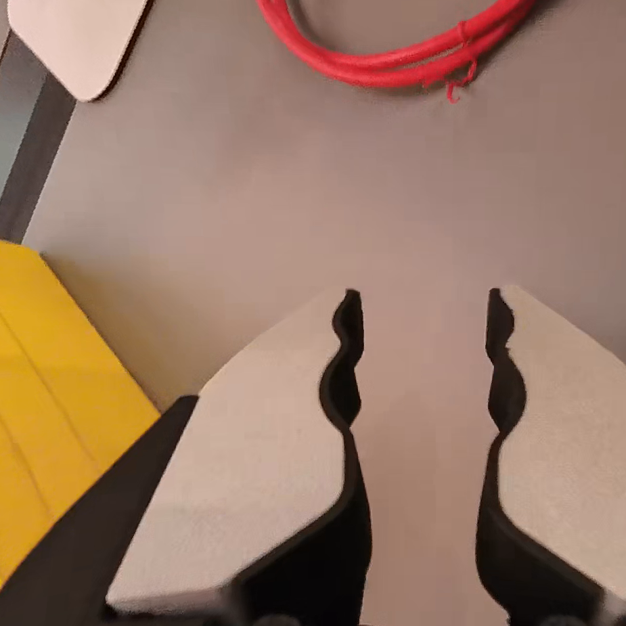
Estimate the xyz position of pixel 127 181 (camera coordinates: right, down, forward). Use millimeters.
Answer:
(-100, -74, 346)

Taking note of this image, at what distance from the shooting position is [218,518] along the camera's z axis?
7.4 cm

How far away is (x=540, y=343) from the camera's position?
0.10m

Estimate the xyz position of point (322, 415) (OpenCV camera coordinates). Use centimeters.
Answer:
(0.2, 1.7, 8.8)

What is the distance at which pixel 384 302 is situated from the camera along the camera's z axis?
219 mm

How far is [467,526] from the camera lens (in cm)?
18.5

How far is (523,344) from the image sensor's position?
97 mm

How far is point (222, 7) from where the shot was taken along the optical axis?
11.98 inches

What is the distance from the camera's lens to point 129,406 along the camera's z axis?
293 mm

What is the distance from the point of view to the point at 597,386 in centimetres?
8.5

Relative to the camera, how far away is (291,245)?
25.6 cm
